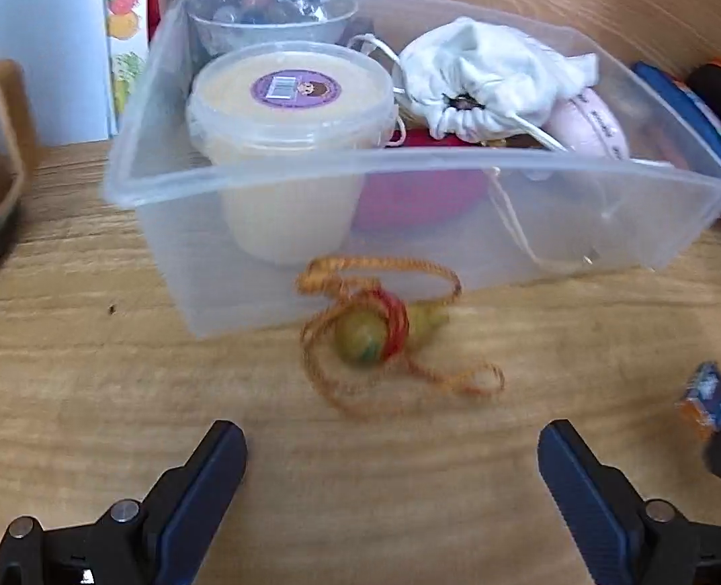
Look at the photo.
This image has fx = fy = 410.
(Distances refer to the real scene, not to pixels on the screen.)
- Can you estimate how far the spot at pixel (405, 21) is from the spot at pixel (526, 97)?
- 3.9in.
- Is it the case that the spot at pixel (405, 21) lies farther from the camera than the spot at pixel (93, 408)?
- Yes.
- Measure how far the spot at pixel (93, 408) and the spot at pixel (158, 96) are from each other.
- 4.0in.
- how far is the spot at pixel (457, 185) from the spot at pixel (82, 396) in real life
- 5.4in.
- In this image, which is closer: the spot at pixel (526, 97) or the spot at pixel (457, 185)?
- The spot at pixel (457, 185).
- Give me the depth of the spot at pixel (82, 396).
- 4.6in.
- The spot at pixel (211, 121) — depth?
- 4.1in.
